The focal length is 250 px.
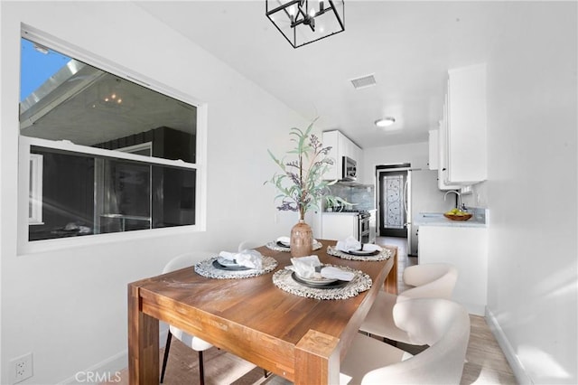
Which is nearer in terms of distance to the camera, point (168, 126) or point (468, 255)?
point (168, 126)

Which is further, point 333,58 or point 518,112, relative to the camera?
point 333,58

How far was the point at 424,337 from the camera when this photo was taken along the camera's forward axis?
1033 millimetres

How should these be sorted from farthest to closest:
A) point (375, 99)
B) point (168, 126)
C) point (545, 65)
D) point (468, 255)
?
point (375, 99) → point (468, 255) → point (168, 126) → point (545, 65)

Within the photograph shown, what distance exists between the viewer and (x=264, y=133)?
3.06 meters

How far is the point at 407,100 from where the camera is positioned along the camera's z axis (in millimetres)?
3232

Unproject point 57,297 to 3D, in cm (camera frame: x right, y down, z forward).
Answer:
(-128, 58, 137)

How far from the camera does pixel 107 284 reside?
5.17ft

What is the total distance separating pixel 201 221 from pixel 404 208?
5749 mm

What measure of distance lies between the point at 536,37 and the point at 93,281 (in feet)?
9.68

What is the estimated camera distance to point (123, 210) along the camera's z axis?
5.77 ft

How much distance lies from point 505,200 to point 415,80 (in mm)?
1535

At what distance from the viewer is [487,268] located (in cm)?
237

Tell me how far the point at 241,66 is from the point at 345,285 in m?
2.32

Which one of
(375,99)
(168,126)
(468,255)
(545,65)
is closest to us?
(545,65)

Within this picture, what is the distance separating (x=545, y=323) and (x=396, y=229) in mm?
5573

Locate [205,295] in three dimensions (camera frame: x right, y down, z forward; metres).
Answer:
(-0.33, 0.41, 0.99)

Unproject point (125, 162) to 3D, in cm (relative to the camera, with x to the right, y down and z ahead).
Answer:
(-117, -22, 177)

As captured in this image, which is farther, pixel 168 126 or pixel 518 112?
pixel 168 126

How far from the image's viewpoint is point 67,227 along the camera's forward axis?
1.50m

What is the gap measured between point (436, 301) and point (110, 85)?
2.27 m

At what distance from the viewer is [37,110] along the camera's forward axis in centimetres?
139

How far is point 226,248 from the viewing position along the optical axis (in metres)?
2.44
